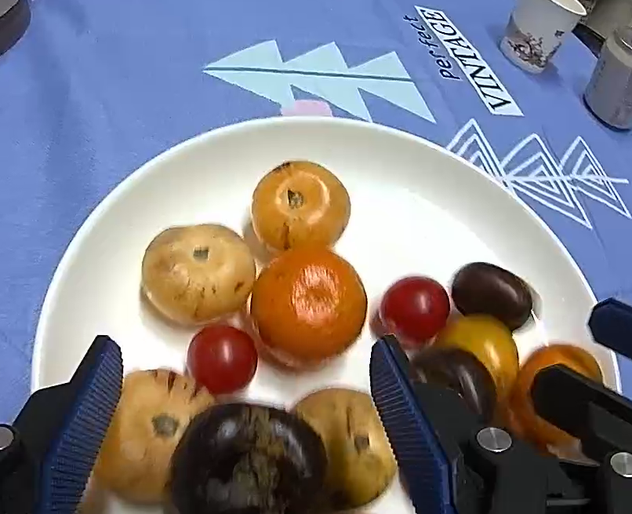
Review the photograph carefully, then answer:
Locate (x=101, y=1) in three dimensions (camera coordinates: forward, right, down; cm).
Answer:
(33.5, -17.6, -21.5)

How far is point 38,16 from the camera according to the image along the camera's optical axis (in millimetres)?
312

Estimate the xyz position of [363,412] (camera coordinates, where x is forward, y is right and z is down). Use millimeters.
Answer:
(159, 17, 53)

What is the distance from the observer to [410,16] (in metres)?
0.42

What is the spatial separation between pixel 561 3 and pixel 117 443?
484mm

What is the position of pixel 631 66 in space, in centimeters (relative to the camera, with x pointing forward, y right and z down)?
(34.9, 29.8, -16.4)

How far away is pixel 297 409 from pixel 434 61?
33.2 centimetres

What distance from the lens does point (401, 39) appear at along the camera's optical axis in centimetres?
39.3

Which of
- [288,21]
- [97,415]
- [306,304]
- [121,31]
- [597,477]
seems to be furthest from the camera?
[288,21]

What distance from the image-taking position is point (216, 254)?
18.3 cm

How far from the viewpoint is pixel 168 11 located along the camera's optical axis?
342mm

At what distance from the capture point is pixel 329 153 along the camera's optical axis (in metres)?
0.25

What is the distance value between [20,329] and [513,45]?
1.534 ft

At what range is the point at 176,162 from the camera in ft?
0.68

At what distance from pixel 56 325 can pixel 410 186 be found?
0.19 metres

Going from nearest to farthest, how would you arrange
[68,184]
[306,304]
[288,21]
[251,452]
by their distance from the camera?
[251,452] < [306,304] < [68,184] < [288,21]

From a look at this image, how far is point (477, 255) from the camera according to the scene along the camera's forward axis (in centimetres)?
25.4

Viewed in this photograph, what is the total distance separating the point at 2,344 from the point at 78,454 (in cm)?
13.0

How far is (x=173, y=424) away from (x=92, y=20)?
12.77 inches

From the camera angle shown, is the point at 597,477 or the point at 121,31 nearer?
the point at 597,477

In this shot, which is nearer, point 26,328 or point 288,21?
point 26,328

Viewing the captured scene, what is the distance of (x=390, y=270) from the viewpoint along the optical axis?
0.783 ft

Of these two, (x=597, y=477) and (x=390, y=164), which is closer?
(x=597, y=477)
